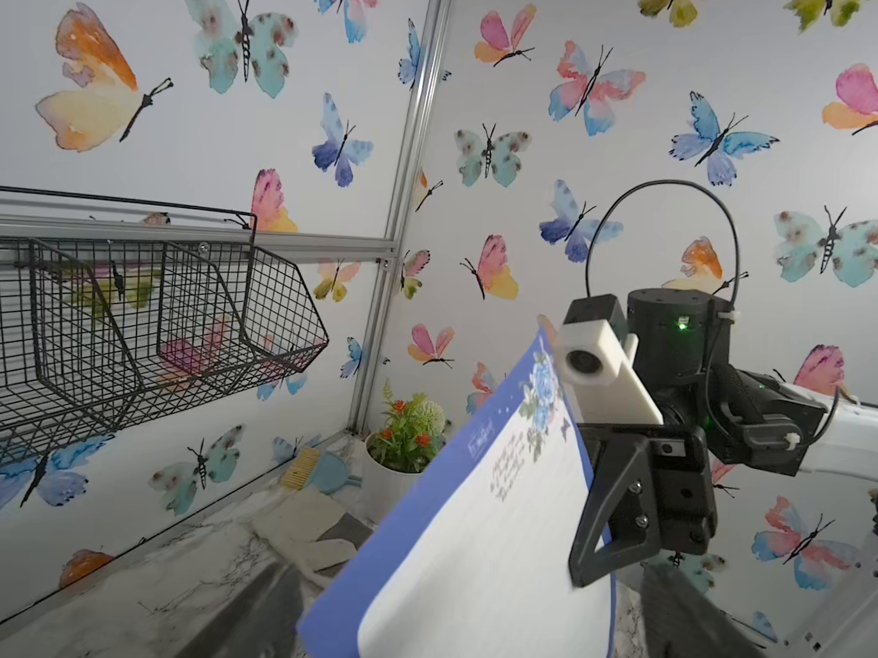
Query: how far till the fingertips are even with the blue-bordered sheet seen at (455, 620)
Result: 0.014 m
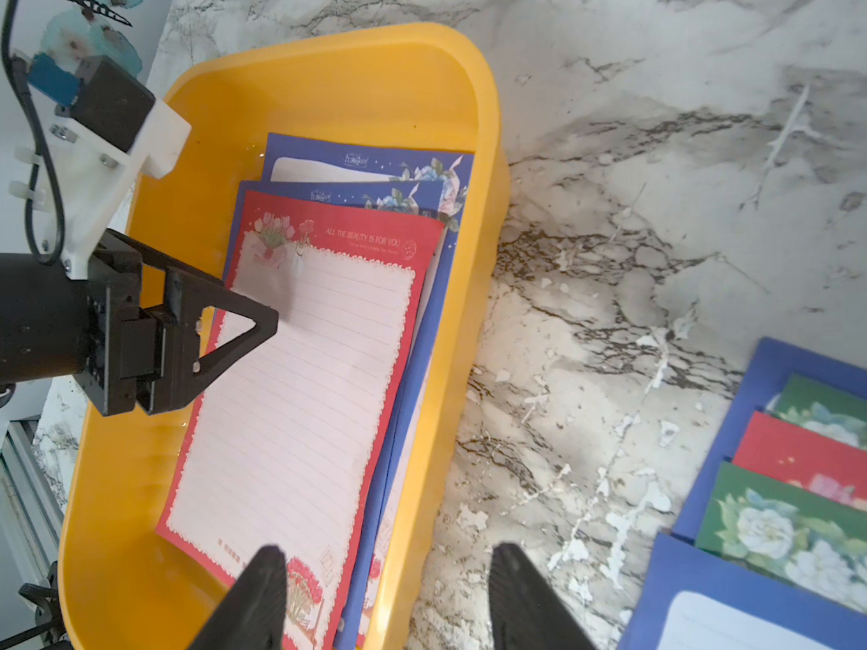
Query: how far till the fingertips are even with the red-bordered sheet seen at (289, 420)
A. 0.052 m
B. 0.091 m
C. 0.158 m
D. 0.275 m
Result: C. 0.158 m
